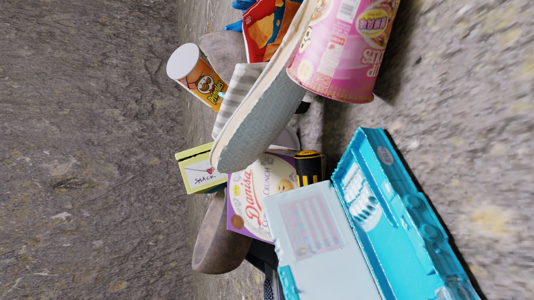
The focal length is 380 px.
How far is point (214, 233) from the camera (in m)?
0.671
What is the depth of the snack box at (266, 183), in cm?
57.1
